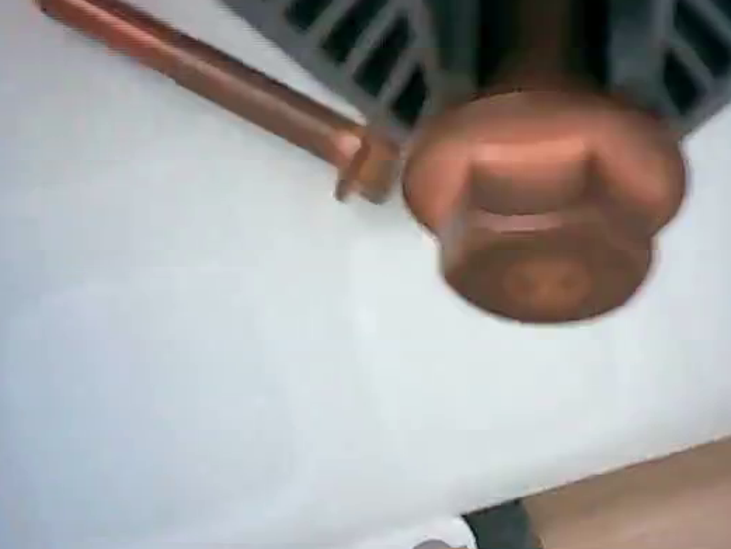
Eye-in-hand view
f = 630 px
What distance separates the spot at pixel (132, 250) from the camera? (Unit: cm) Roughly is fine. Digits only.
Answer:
33
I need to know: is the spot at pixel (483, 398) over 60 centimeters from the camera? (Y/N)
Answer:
N
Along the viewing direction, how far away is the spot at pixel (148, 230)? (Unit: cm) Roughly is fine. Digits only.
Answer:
33
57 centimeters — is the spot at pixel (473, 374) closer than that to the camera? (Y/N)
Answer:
Y
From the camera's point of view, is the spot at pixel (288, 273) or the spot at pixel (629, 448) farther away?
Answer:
spot at pixel (288, 273)
